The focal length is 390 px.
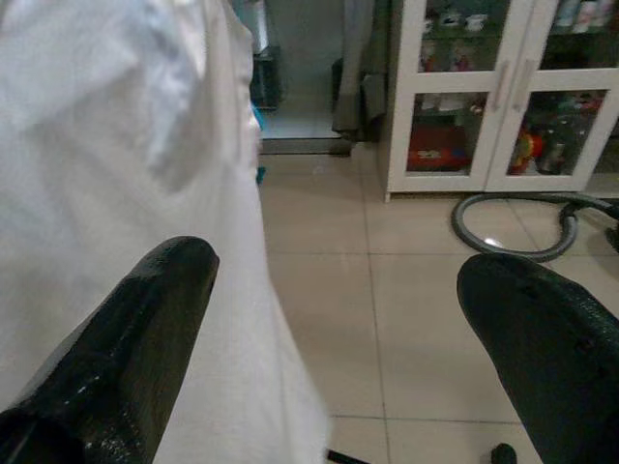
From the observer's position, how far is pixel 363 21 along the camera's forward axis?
4.226ft

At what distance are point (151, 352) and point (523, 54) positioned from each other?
1284 mm

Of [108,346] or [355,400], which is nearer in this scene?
[108,346]

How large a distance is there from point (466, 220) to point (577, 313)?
1.284 m

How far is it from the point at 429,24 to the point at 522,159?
519 millimetres

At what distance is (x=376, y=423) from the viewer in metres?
0.824

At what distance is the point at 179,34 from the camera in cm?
26.6

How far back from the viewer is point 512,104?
1.152 meters

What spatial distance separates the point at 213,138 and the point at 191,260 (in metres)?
0.286

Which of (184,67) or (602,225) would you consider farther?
(602,225)

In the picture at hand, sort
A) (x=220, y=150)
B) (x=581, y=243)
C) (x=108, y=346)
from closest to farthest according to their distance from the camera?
1. (x=108, y=346)
2. (x=220, y=150)
3. (x=581, y=243)

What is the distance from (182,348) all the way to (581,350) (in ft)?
0.241

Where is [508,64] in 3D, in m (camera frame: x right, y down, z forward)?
(0.557, -0.460, 1.095)

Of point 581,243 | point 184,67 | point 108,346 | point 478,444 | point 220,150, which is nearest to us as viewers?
point 108,346

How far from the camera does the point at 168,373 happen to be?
0.244 feet

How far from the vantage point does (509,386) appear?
8.6cm

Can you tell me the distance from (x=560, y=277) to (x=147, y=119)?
0.243 m

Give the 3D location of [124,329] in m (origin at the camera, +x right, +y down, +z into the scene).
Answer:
(-0.030, 0.016, 0.063)

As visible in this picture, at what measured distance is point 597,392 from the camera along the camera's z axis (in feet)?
0.209

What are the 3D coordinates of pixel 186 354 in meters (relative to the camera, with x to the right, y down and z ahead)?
(-0.027, 0.027, 0.085)

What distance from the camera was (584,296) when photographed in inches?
2.83

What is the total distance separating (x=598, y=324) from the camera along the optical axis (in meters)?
0.065

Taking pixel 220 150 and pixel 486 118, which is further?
pixel 486 118
